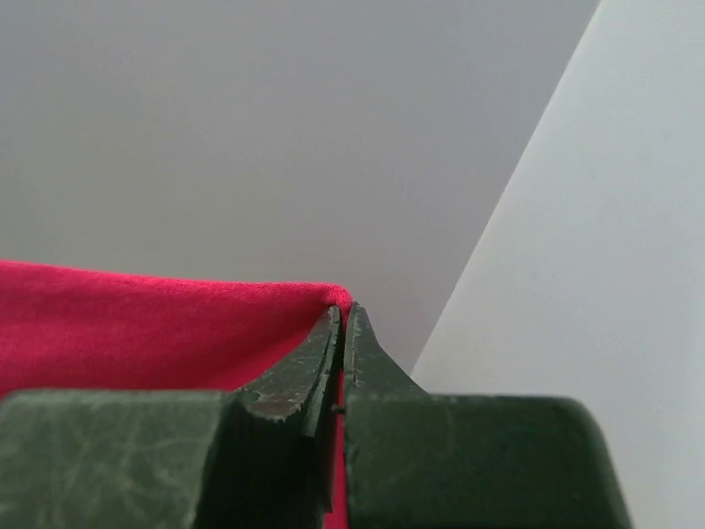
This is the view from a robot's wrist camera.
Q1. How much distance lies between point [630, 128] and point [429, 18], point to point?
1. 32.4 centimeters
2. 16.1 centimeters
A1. 1.

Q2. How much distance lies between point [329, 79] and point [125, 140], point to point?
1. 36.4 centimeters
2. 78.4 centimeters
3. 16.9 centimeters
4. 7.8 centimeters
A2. 1.

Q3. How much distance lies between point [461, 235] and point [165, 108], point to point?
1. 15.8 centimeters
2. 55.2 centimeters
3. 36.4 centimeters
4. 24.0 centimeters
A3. 2.

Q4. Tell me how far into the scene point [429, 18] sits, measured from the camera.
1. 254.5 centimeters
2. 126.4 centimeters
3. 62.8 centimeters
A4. 3.

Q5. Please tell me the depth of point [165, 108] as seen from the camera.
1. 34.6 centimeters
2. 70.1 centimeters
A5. 2.

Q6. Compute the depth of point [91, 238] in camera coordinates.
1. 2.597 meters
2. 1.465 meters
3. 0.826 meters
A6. 3.

